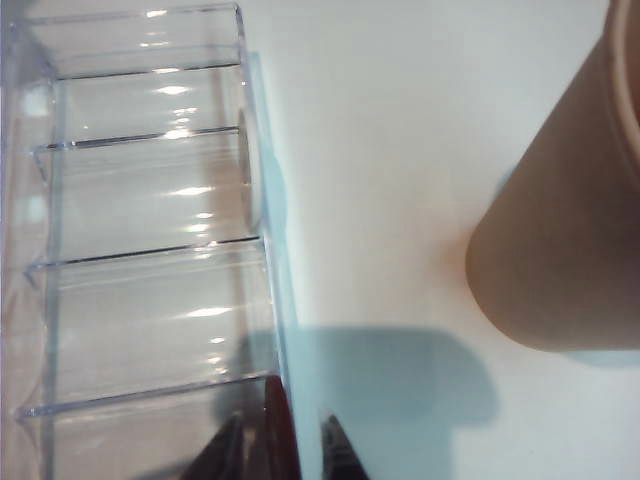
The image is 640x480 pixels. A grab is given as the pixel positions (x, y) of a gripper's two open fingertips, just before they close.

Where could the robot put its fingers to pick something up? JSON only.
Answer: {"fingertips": [[215, 188], [305, 193]]}

